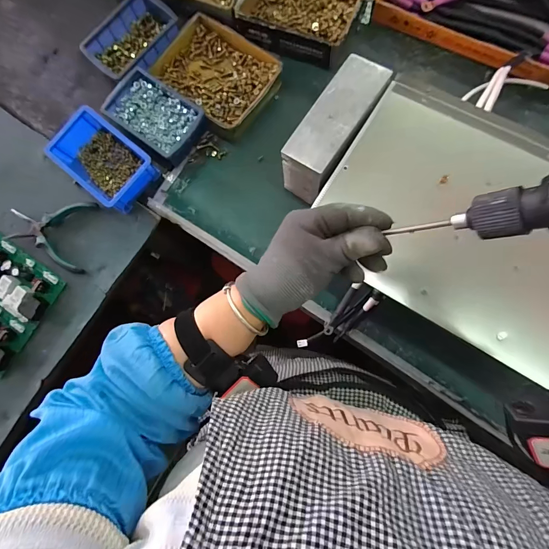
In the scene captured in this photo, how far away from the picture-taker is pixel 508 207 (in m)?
0.218

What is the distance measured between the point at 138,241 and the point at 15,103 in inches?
14.03

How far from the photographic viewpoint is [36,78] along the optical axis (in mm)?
565

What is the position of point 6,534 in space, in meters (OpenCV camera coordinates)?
(-0.142, 0.137, 0.174)

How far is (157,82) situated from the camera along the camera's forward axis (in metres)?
0.514

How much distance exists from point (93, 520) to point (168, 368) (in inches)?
4.45

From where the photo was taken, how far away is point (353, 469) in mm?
216

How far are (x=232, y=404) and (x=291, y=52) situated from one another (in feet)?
1.771

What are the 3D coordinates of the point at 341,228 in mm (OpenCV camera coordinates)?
(58, -41, 300)

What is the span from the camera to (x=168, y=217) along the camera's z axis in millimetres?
537

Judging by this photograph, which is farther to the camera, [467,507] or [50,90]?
[50,90]

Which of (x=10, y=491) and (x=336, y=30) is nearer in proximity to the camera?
(x=10, y=491)

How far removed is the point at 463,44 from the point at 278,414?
0.592 m

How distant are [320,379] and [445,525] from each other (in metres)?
0.204

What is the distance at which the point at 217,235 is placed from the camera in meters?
0.525

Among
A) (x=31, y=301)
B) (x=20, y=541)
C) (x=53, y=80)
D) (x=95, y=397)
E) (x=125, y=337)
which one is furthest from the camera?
(x=53, y=80)

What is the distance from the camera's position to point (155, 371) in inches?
10.74

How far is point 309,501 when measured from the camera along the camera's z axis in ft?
0.627

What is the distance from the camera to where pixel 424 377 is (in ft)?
1.609

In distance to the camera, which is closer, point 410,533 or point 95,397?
point 410,533

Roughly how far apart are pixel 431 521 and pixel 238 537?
109 millimetres

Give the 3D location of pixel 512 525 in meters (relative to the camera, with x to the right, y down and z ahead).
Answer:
(0.134, 0.142, 0.204)

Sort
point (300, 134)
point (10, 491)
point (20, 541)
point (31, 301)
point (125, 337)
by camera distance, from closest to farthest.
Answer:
point (20, 541), point (10, 491), point (125, 337), point (300, 134), point (31, 301)
